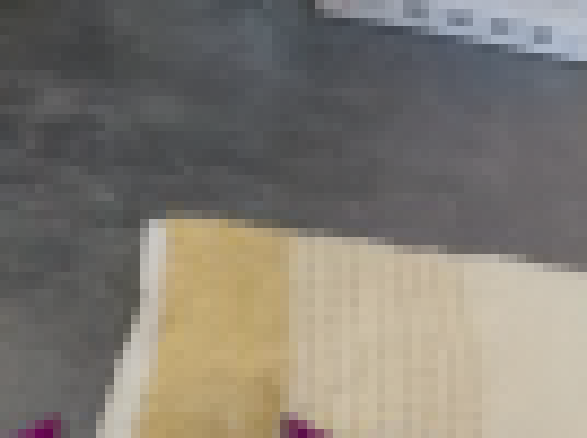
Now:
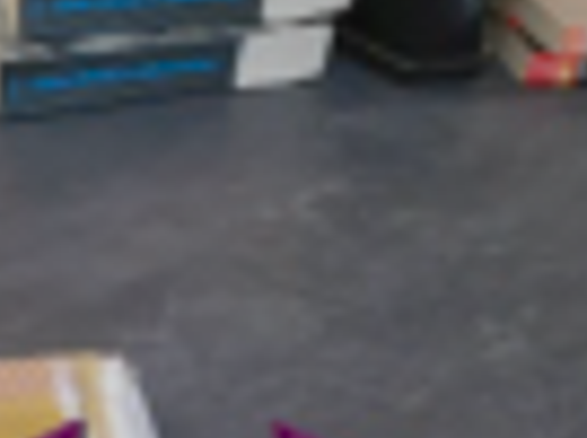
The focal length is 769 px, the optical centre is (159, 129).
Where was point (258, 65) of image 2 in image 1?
out of view
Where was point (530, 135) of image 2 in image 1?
out of view
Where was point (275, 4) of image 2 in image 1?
out of view
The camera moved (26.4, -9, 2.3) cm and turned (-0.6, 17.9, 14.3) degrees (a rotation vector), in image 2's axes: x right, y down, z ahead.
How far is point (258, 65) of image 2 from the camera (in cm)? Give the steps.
Match in image 1: out of view, so can't triangulate
Depth ~ 46.9 cm
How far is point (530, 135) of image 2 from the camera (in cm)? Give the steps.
Match in image 1: out of view, so can't triangulate
Depth ~ 46.4 cm
